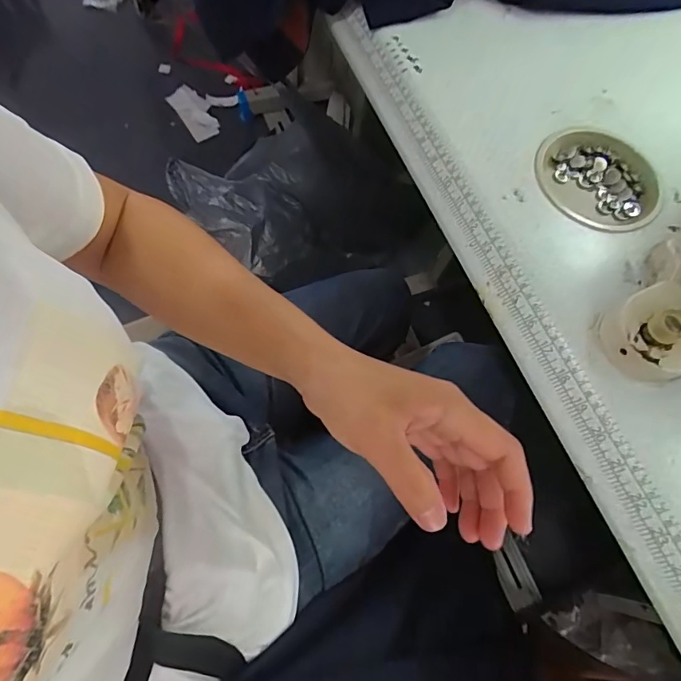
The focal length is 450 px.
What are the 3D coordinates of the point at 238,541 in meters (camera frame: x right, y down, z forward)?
(-0.085, 0.166, 0.375)

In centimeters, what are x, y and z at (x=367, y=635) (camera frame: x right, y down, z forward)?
(2.4, 26.4, 40.6)

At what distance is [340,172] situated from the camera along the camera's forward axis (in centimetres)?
97.0

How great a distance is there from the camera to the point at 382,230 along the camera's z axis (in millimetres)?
1054

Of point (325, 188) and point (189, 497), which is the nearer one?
point (189, 497)

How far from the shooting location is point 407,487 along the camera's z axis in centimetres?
22.0

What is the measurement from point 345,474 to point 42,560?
0.323 metres

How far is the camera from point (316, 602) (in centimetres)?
41.8

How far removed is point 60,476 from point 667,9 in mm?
771

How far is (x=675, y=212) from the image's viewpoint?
1.362 feet

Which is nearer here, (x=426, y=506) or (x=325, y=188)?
(x=426, y=506)

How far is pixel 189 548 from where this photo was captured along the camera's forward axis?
340 mm

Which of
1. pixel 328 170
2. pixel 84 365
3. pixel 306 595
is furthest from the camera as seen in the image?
pixel 328 170

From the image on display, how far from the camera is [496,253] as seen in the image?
0.393 m

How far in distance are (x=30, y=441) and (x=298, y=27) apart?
54.2 centimetres

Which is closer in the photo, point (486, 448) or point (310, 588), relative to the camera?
point (486, 448)

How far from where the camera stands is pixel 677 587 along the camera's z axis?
1.031 feet

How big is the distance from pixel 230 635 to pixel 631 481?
327 millimetres

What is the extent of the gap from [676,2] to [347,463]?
2.189 ft

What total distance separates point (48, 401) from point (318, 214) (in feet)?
3.177

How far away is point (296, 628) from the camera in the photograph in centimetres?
40.1

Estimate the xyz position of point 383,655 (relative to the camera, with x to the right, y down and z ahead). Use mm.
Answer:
(38, 275, 399)

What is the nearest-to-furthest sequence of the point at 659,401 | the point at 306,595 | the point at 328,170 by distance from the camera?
1. the point at 659,401
2. the point at 306,595
3. the point at 328,170
